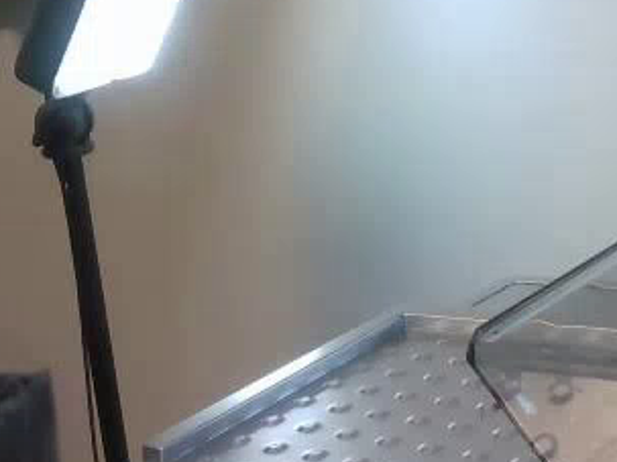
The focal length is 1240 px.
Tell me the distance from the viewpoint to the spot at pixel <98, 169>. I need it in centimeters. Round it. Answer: I'd estimate 186 cm.
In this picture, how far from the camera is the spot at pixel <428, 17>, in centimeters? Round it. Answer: Close to 139 cm.
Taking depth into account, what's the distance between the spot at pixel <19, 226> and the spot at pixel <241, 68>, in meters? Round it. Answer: They're about 0.62 m apart.
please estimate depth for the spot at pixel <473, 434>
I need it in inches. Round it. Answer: About 16 in.
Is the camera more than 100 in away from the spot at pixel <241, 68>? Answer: No
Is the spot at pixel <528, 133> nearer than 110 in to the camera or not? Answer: Yes
